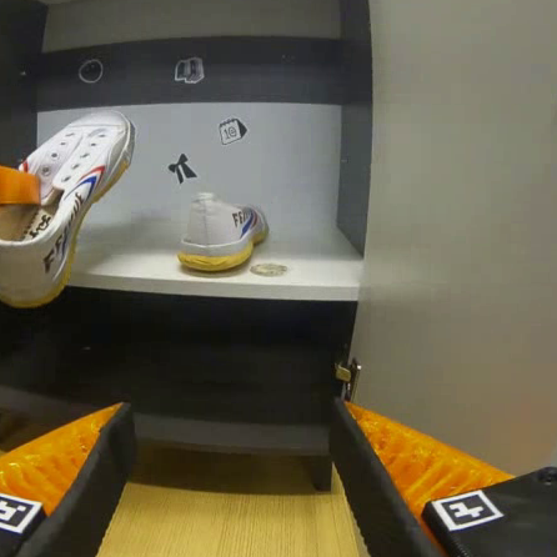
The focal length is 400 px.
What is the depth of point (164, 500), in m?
0.38
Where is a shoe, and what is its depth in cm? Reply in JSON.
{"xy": [227, 229], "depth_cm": 36.0}
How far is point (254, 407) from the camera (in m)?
0.42
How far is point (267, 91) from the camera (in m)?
0.54
